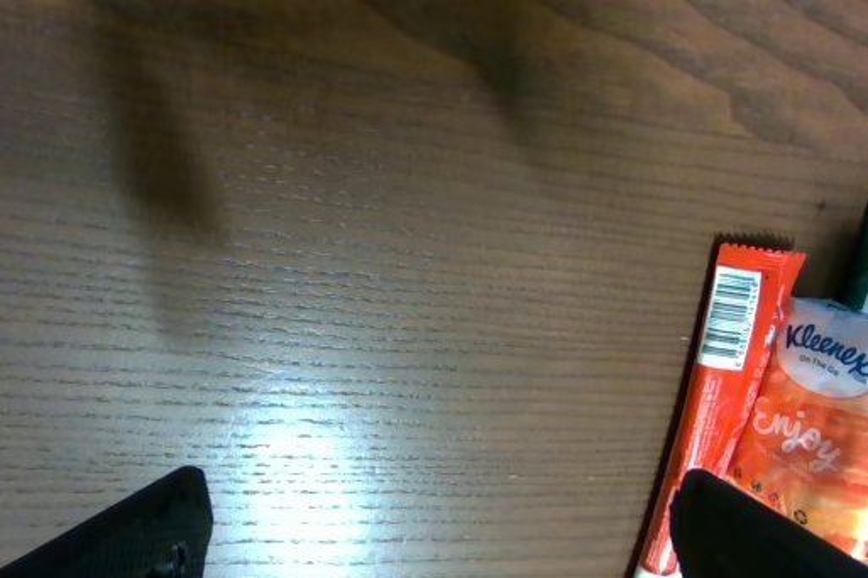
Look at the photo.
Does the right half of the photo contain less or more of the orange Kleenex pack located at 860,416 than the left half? more
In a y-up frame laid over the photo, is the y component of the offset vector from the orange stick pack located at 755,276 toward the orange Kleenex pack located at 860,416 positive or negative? negative
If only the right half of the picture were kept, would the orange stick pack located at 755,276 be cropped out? no
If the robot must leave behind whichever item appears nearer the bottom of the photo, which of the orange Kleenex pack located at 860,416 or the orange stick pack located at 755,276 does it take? the orange stick pack
